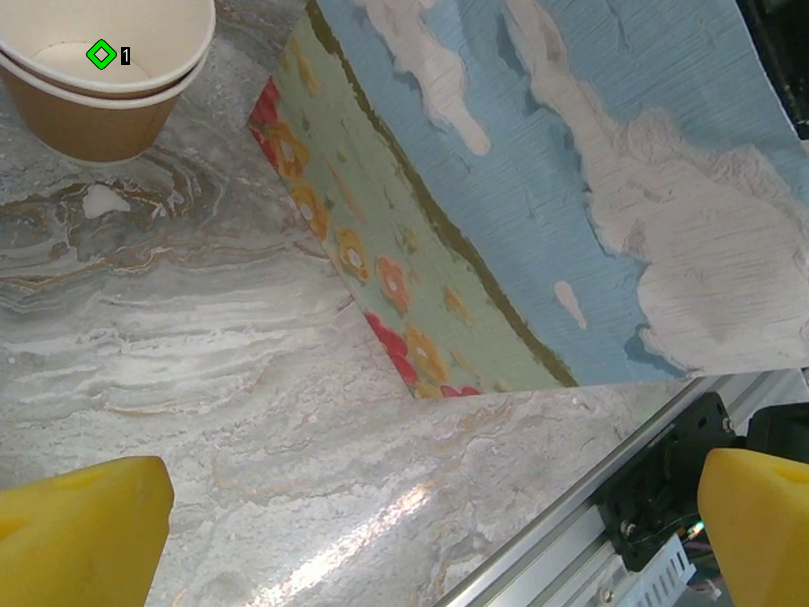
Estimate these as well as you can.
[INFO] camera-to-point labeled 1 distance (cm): 27.7
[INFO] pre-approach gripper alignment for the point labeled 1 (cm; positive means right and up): [-17.5, 6.2]
